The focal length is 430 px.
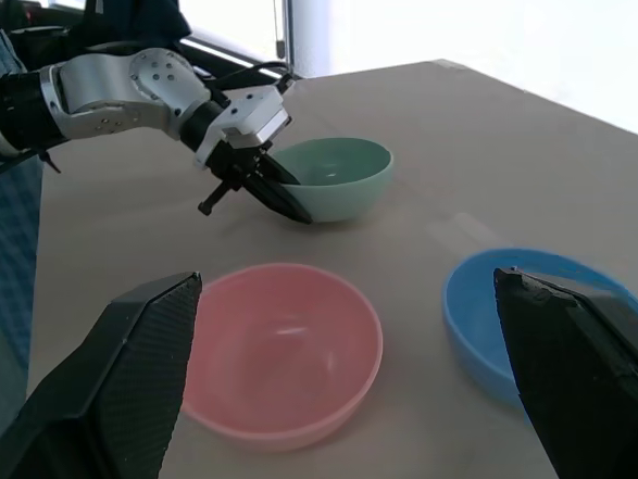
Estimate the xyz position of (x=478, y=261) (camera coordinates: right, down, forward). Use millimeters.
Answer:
(114, 16, 309)

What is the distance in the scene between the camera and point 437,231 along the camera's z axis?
443mm

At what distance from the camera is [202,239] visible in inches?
16.62

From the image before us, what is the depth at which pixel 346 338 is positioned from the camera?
31.2 centimetres

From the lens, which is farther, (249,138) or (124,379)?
(249,138)

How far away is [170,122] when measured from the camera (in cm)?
38.2

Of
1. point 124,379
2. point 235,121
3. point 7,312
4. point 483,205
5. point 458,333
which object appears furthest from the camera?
point 7,312

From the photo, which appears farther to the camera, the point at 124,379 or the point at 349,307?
the point at 349,307

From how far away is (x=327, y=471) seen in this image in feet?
0.82

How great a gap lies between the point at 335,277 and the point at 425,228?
18.0 cm

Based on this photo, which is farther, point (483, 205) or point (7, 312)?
point (7, 312)

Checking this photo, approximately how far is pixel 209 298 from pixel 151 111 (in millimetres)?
193

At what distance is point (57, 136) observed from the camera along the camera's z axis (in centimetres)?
36.5

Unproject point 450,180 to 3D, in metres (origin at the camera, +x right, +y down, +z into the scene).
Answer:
(0.160, -0.071, 0.527)

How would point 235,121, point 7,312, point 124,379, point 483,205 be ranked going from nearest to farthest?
1. point 124,379
2. point 235,121
3. point 483,205
4. point 7,312

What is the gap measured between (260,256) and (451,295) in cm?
18.5

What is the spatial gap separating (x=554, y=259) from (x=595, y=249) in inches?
5.93

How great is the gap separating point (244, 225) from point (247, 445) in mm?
245

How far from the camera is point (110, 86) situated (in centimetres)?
35.6

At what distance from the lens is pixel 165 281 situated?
90 millimetres

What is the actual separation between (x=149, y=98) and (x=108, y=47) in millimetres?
63

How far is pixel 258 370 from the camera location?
0.30 metres

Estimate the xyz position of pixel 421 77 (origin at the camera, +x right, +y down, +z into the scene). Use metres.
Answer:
(0.201, -0.320, 0.848)
